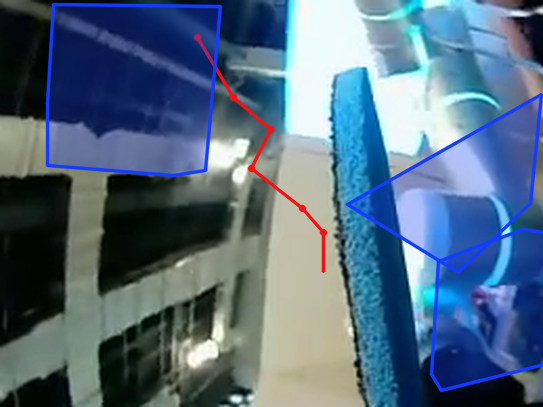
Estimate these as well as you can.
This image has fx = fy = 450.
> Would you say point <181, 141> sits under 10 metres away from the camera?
Yes.
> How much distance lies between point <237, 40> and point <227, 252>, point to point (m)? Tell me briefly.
It's about 3.44 metres.
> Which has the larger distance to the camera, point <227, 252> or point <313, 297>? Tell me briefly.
Point <227, 252> is deeper.
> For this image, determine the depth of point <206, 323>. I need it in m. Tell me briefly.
Close to 7.37 metres.
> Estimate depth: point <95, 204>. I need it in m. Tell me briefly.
4.95 metres from the camera.
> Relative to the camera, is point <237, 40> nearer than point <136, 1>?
No.
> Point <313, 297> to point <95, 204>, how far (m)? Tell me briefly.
Looks like 3.42 metres.
